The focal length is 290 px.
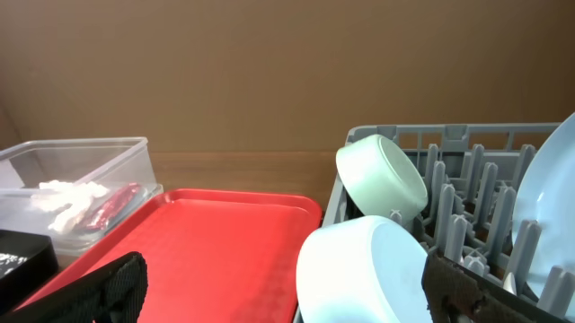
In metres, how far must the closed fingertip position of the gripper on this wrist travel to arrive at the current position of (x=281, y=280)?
0.253

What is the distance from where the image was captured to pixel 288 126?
2.102 feet

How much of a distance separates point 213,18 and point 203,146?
0.953ft

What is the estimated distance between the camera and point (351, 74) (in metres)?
0.565

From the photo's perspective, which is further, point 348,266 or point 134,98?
point 134,98

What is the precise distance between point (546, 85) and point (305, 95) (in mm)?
423

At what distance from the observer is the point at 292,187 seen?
1.691 feet

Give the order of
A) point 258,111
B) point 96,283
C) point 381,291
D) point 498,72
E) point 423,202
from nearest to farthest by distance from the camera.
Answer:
point 96,283
point 381,291
point 423,202
point 498,72
point 258,111

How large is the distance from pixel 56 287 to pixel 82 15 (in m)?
0.580

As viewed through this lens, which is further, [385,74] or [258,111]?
[258,111]

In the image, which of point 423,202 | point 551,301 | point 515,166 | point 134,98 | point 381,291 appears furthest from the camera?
point 134,98

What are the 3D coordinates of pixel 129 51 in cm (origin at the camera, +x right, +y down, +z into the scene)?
(-34.7, -24.6, 64.9)

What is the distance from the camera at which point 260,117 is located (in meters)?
0.648

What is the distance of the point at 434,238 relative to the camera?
13.07 inches

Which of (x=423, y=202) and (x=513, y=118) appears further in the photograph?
(x=513, y=118)

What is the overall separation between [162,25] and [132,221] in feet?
1.341

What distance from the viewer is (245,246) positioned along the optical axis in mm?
387

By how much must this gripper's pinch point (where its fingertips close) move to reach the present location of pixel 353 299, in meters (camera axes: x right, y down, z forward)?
(0.040, 0.045, 0.073)

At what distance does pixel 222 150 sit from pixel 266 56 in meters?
0.247

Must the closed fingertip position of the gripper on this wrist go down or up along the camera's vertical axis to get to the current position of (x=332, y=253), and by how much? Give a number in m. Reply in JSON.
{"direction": "down", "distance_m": 0.026}

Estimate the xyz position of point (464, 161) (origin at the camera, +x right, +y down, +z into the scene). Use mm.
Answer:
(264, 0, 426)

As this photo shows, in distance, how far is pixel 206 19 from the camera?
581 millimetres

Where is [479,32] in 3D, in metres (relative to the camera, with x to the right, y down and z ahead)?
(0.330, -0.218, 0.489)

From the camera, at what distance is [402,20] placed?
50.6 cm

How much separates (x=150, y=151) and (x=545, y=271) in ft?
2.555

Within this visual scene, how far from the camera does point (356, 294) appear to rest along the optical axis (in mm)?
167

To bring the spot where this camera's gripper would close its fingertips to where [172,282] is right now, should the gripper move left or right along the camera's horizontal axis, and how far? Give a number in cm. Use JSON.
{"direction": "left", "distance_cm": 13.3}
